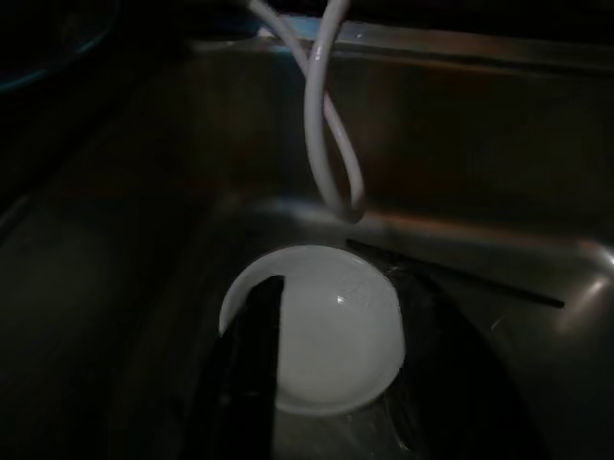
In this picture, how far from the camera is the white bowl at (322, 326)? approx. 0.335 m
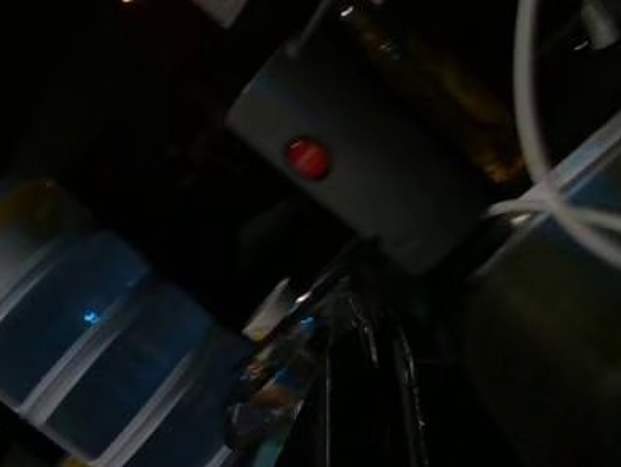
In this picture, how far from the camera is the grey canister at (359, 142)? approx. 0.592 m
